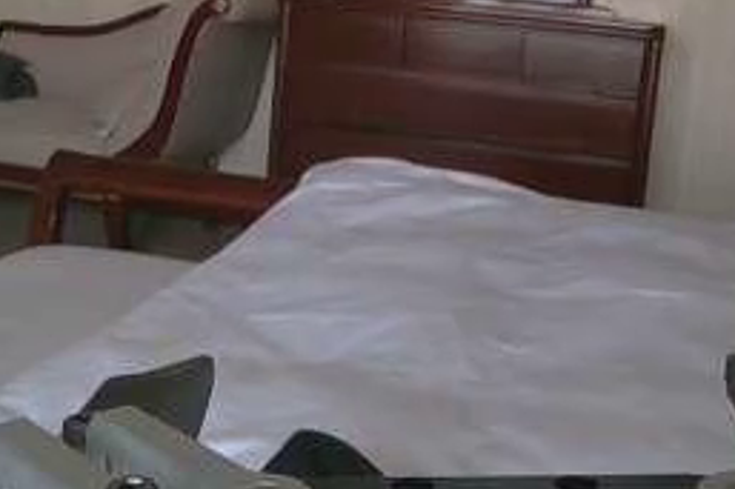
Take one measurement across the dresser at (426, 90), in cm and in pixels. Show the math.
Real size ≈ 110.9 cm
Edge pixels: (274, 78), (653, 109)
Size in the image = √((653 − 274)² + (109 − 78)²) = 380 px
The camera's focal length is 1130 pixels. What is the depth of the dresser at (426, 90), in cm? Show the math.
Depth = focal length × real size / size in the image = 1130 × 110.9 / 380 = 329.8 cm
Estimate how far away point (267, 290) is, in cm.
118.3
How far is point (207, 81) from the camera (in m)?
3.256
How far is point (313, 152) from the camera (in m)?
3.385
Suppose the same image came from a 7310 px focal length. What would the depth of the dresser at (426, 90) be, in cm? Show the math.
Depth = focal length × real size / size in the image = 7310 × 110.9 / 380 = 2133.4 cm
